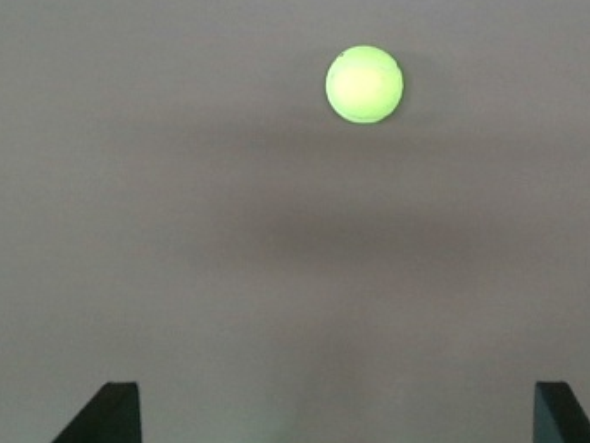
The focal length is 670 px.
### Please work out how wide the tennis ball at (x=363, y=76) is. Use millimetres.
64mm wide.

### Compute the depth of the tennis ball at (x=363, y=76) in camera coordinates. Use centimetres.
That's 55.3cm.

